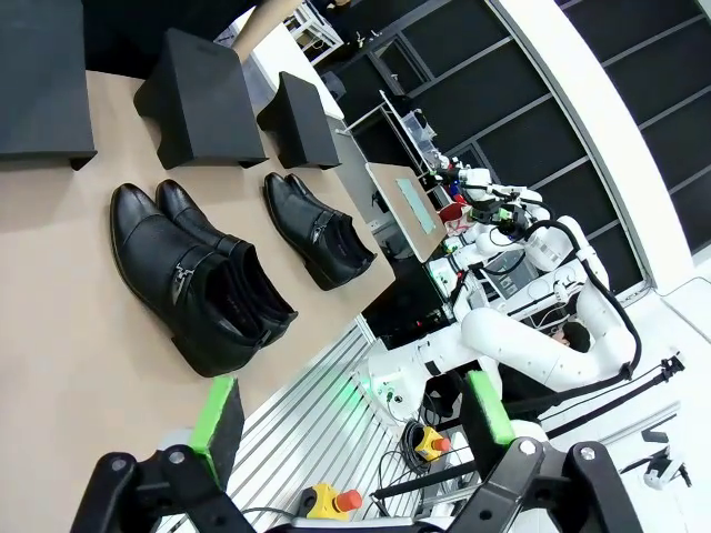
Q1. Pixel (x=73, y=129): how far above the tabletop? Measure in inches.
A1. ~2.8 inches

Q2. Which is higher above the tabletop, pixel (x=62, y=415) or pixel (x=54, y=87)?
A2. pixel (x=54, y=87)

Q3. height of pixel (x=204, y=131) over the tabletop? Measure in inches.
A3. ~2.9 inches

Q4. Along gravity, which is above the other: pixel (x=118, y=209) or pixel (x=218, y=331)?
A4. pixel (x=218, y=331)

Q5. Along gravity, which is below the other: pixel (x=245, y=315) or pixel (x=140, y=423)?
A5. pixel (x=140, y=423)

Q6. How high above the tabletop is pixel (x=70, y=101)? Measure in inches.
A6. ~3.2 inches

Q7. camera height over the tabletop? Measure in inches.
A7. ~15.2 inches

